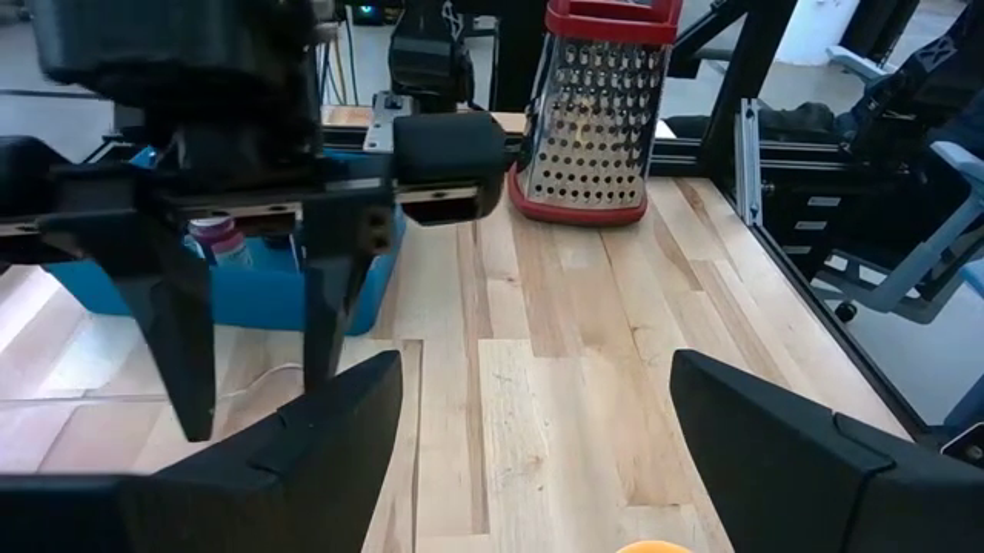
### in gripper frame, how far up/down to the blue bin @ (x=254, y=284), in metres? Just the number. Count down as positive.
0.069

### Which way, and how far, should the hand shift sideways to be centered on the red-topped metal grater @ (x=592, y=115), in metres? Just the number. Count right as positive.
0.080

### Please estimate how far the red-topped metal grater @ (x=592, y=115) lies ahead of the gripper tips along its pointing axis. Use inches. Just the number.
15.7

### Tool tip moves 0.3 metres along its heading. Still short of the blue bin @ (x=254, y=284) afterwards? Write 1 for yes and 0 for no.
0

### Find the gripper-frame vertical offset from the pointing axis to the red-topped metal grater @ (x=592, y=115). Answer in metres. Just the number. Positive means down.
-0.042

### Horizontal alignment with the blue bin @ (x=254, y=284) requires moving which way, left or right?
left

